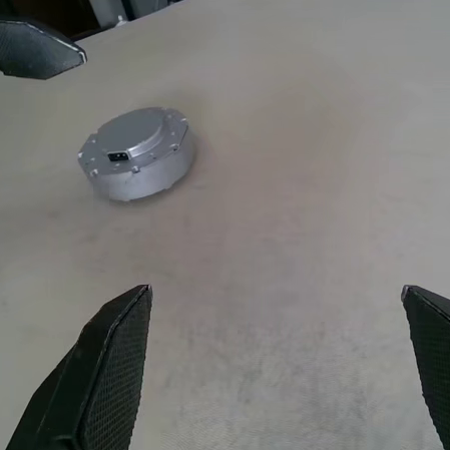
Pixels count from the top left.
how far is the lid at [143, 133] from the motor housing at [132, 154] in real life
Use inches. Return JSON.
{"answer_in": 0.8}
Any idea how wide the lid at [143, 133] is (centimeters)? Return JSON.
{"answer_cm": 9.0}
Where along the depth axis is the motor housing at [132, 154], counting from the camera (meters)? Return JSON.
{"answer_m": 0.299}
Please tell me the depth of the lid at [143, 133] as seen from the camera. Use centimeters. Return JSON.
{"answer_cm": 30.6}
